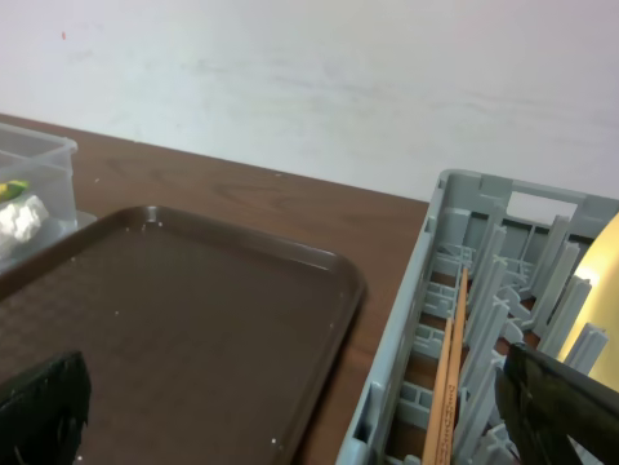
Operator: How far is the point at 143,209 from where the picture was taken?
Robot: 49.0 centimeters
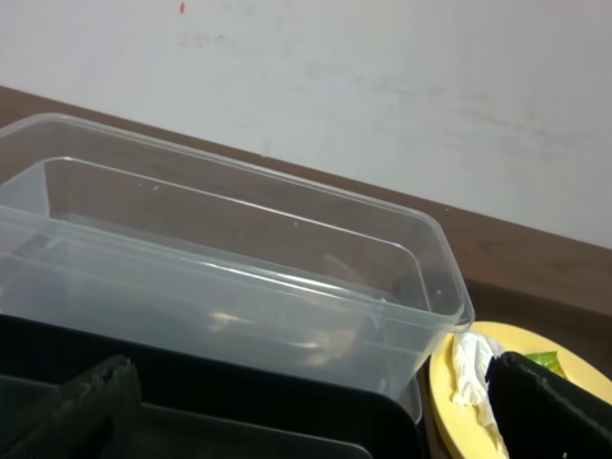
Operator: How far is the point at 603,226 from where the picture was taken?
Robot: 62.9 centimeters
